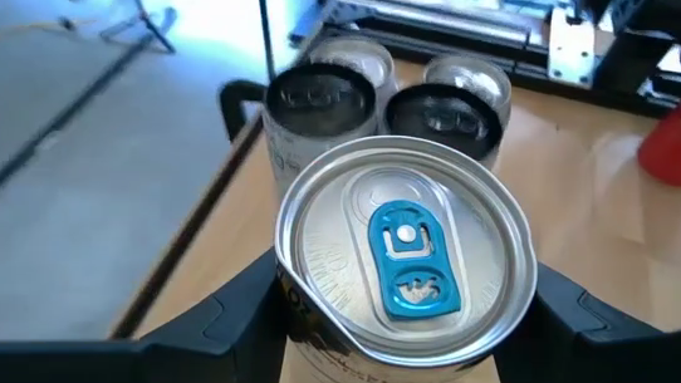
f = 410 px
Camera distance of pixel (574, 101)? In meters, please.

Estimated at 0.501 meters.

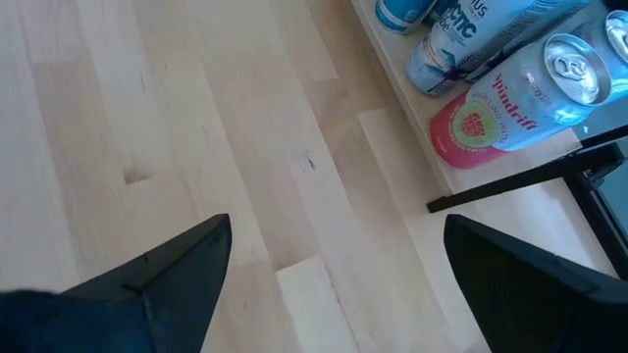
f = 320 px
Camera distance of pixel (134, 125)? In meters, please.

Estimated at 0.287 meters.

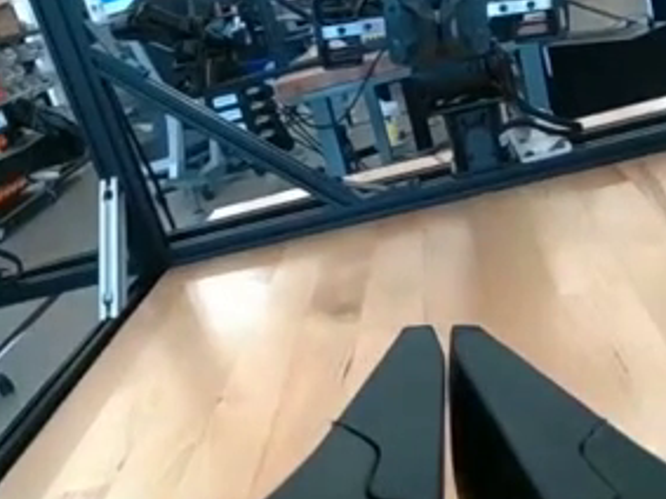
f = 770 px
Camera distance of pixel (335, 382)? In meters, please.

Estimated at 0.490 meters.

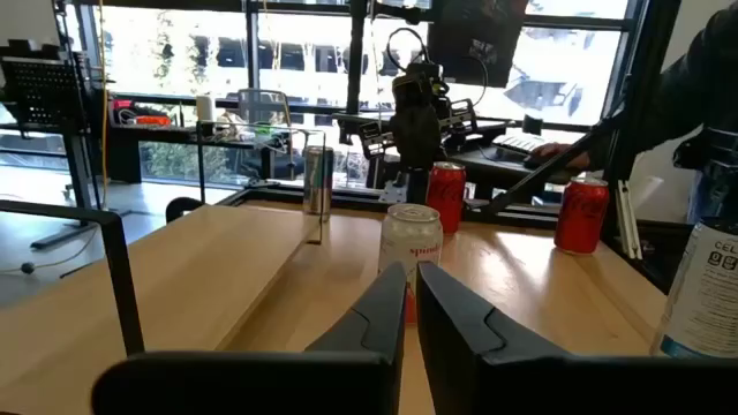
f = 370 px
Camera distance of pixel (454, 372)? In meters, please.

Estimated at 0.069 meters.

